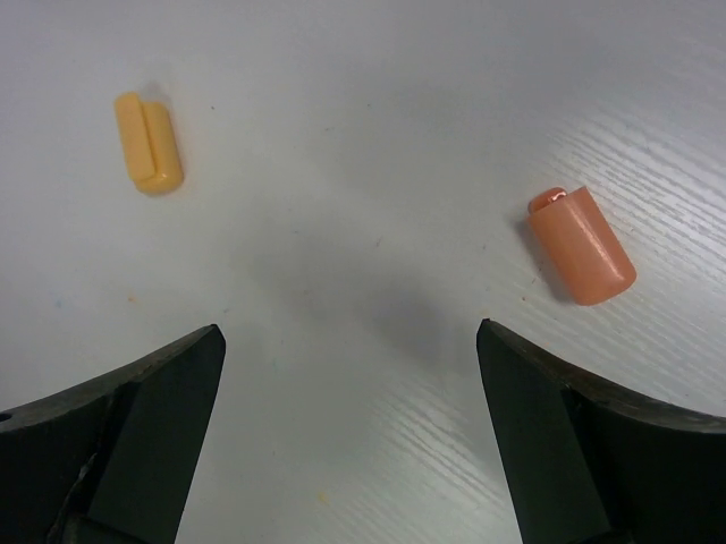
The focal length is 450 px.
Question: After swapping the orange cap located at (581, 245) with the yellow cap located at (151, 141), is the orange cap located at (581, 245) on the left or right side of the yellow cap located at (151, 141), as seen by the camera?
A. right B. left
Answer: B. left

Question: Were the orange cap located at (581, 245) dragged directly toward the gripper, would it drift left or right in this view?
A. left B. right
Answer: A. left

